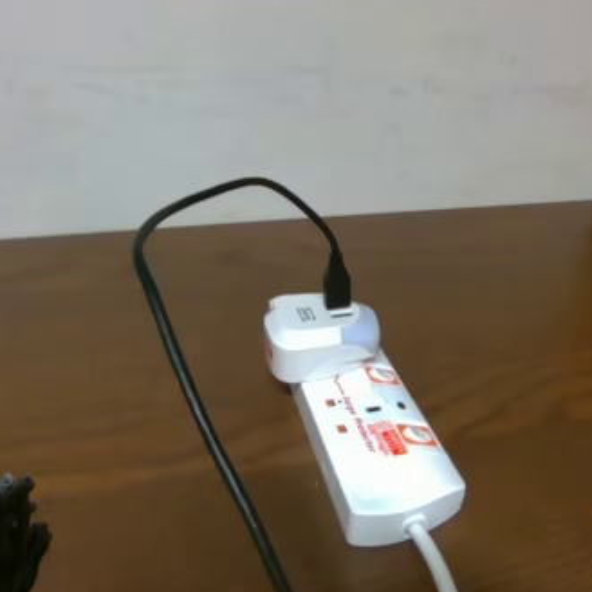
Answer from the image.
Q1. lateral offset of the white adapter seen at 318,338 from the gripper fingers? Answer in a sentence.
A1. To line the gripper up with the white adapter seen at 318,338, it needs to move 0.3 centimetres right.

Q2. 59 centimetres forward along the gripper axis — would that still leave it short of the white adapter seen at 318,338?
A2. No.

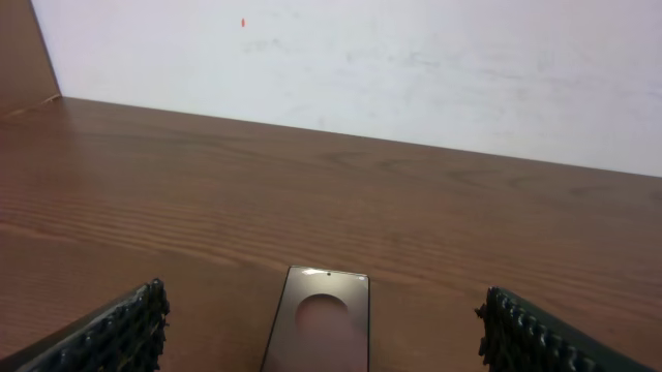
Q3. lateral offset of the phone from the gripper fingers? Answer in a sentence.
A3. To line the gripper up with the phone, it needs to move 1.0 centimetres left.

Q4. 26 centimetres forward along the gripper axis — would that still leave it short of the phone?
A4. No.

